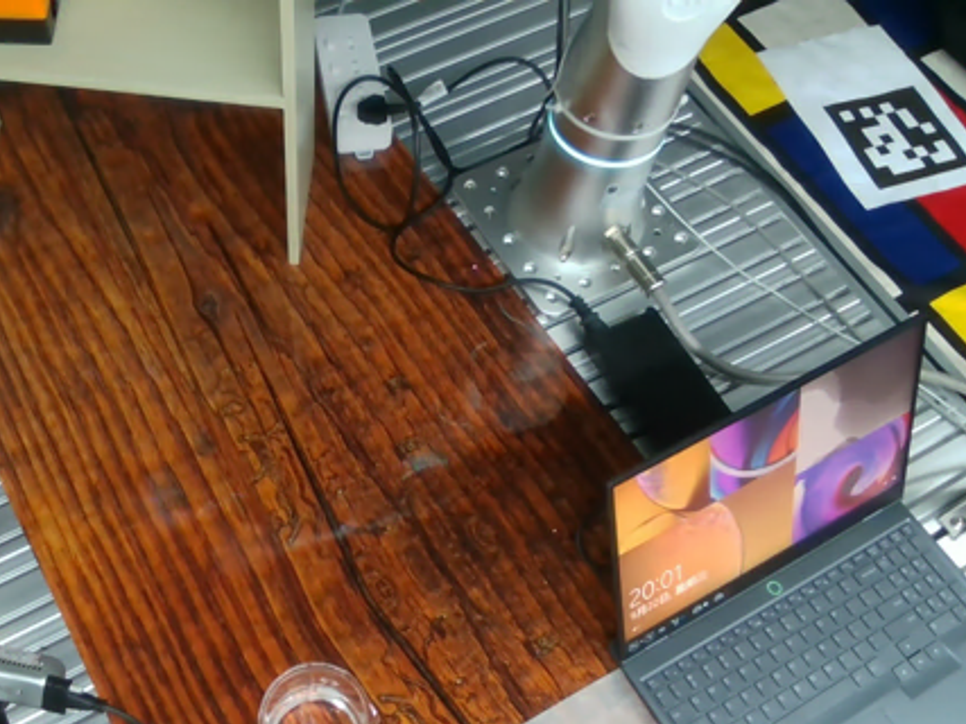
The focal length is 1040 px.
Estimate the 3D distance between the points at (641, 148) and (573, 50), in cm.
12.5
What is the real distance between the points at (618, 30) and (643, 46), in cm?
2.8
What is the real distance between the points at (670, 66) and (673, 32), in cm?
4.8
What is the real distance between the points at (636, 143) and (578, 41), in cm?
12.2
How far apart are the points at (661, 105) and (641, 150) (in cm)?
6.4
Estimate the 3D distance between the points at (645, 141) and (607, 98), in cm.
8.0
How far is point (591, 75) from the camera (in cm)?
100.0
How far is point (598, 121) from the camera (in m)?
1.035
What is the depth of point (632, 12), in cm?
90.0
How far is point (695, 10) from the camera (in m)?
0.902
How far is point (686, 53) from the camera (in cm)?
95.5
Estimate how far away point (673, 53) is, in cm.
94.9
